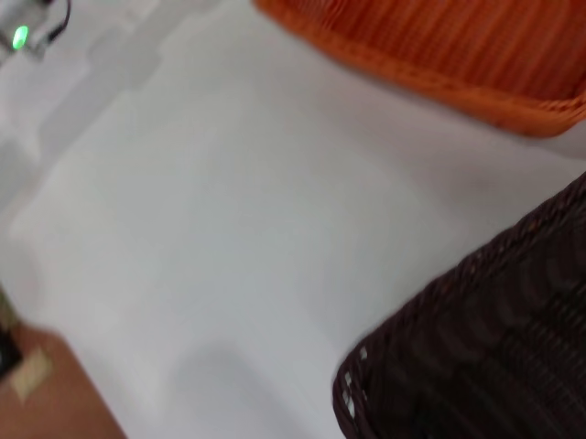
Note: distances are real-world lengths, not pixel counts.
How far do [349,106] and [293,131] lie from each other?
0.054 meters

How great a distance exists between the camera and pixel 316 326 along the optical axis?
16.50 inches

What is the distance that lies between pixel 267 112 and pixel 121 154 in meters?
0.152

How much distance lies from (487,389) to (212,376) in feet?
0.659

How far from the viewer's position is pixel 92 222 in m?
0.522

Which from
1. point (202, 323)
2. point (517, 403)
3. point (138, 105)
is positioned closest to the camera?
point (517, 403)

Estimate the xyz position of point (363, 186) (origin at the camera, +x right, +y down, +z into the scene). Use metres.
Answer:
(0.052, -0.028, 0.453)

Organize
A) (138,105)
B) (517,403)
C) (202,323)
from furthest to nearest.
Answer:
(138,105) > (202,323) > (517,403)

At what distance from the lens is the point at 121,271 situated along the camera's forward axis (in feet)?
1.611

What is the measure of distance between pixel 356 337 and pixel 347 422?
119 millimetres

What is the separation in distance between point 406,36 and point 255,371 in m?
0.311

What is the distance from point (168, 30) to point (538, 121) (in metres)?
0.401

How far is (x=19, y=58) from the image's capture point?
0.647m

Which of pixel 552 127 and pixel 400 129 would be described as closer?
pixel 552 127

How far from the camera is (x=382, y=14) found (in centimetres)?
50.4

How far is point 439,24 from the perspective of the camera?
0.481 metres

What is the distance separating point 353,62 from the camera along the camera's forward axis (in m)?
0.408

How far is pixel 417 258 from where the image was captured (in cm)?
41.6

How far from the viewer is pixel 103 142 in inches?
21.92

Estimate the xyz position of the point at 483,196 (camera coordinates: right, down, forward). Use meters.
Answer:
(0.139, -0.019, 0.420)

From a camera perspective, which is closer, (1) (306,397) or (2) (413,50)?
(1) (306,397)

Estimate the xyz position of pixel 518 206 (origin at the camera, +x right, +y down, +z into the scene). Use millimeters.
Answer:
(161, -11, 409)

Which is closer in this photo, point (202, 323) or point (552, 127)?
point (552, 127)
